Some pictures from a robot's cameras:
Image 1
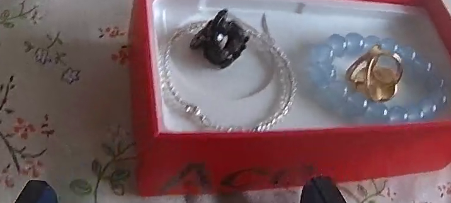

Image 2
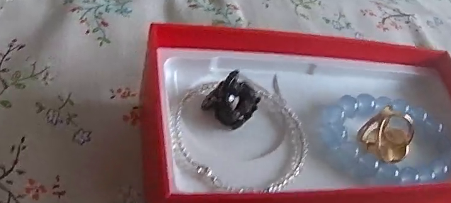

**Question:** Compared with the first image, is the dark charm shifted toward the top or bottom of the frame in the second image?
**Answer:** bottom

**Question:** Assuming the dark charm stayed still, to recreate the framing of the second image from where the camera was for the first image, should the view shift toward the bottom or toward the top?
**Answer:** toward the top

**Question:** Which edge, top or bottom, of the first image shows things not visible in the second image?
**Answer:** bottom

